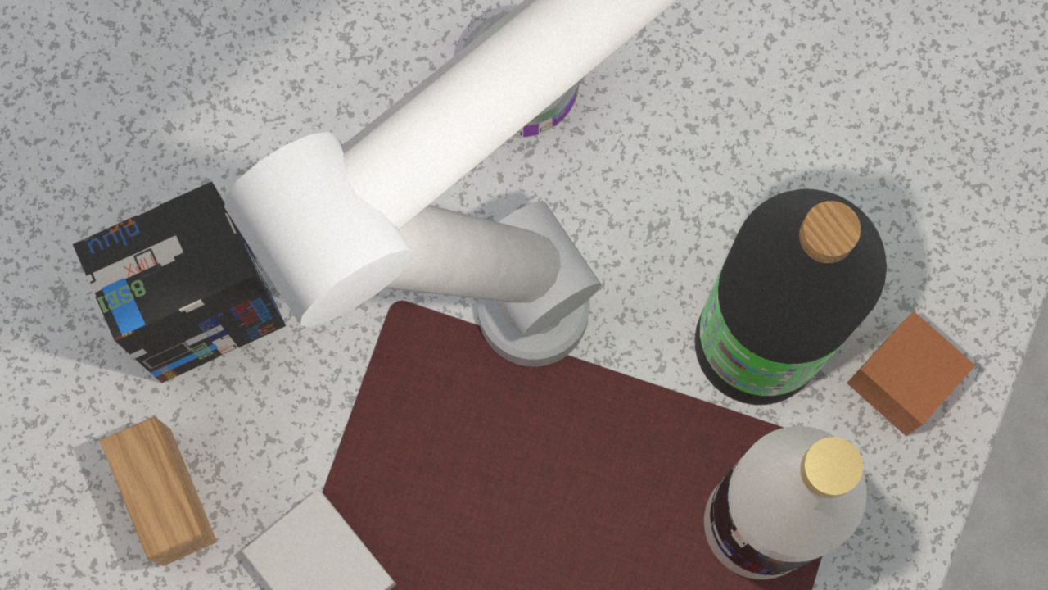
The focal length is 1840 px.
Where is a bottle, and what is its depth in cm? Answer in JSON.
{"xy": [786, 502], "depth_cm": 101.9}
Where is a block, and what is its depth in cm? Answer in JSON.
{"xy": [910, 374], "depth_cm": 121.5}
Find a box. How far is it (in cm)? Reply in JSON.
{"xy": [315, 552], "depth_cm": 122.0}
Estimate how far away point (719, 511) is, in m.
1.151
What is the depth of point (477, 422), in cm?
126.1
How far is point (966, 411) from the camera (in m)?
1.264
